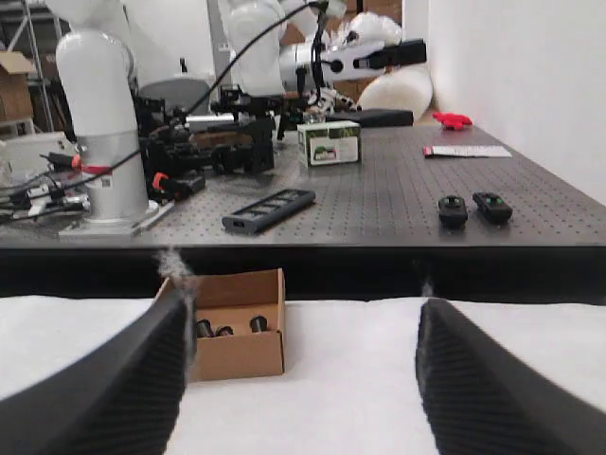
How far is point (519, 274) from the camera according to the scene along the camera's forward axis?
2.061ft

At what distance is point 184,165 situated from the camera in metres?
1.134

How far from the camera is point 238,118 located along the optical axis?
1521 millimetres

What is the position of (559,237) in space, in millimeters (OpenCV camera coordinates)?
(341, 42, 638)

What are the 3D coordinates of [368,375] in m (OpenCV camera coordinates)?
(0.059, 0.166, 0.459)

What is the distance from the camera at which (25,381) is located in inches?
18.88

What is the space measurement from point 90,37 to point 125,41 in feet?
0.318

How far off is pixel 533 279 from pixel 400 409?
31.8cm

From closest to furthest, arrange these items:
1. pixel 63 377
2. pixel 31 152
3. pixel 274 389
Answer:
1. pixel 63 377
2. pixel 274 389
3. pixel 31 152

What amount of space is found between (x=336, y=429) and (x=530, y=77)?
978 millimetres

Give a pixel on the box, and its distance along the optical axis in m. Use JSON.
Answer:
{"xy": [237, 352], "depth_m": 0.457}

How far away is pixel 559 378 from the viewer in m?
0.440

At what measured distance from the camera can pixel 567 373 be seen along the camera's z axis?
447 mm

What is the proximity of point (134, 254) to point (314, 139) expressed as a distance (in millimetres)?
561

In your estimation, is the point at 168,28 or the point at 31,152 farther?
the point at 168,28

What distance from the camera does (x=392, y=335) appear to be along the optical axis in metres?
0.524

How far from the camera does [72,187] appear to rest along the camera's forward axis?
2.475ft

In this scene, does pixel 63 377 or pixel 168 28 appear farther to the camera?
pixel 168 28
